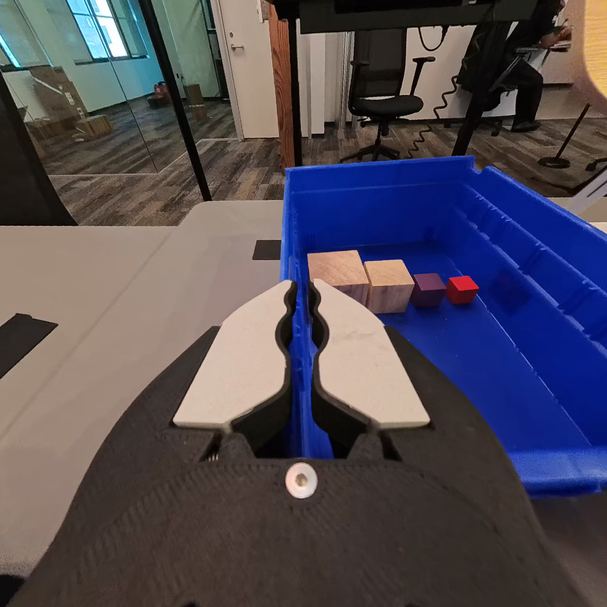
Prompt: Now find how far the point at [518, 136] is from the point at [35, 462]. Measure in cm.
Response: 458.7 cm

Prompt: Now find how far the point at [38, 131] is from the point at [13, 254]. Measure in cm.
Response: 500.1 cm

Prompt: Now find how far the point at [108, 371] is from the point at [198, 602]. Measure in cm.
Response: 25.5 cm

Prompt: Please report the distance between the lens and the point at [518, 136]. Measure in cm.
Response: 310.2 cm

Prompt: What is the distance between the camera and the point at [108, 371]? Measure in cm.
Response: 23.2 cm

